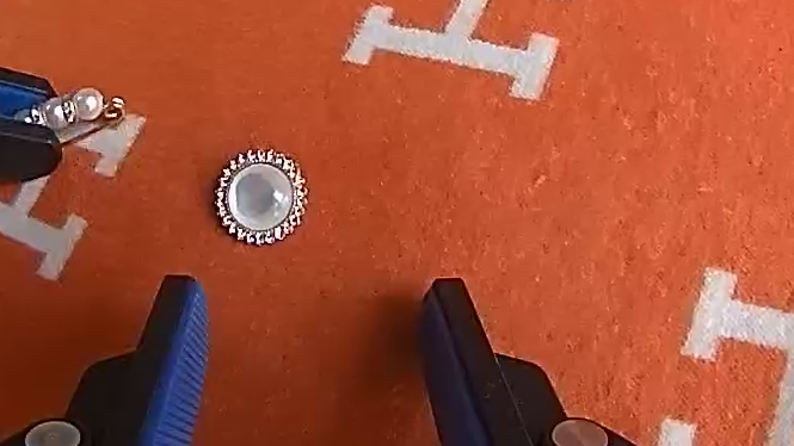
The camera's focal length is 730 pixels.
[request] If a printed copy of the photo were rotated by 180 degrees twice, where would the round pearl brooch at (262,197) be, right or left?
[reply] left
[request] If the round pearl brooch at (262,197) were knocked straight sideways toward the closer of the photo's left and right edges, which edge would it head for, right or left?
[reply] left
